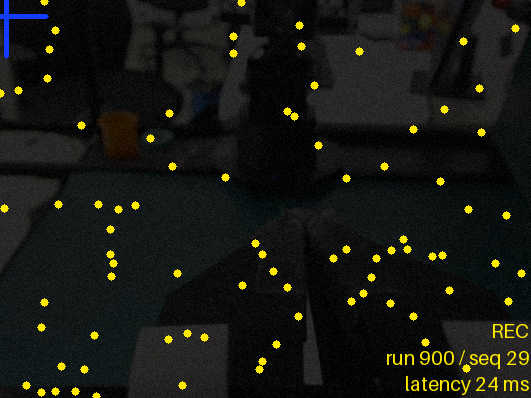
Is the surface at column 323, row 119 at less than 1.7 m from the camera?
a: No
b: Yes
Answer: b
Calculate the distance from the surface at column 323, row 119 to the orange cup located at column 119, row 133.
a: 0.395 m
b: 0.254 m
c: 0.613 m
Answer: a
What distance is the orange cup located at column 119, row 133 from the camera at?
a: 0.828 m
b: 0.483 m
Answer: a
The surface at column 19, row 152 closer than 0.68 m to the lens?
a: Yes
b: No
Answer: b
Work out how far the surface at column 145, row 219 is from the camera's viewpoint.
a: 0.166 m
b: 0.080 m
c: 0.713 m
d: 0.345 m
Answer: c
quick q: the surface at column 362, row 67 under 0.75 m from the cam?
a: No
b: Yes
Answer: a
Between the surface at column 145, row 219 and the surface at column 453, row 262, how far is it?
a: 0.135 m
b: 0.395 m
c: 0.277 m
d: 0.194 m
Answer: b
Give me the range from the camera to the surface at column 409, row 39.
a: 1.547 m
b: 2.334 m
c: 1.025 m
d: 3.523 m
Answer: a
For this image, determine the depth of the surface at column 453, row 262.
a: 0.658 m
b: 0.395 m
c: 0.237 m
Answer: a
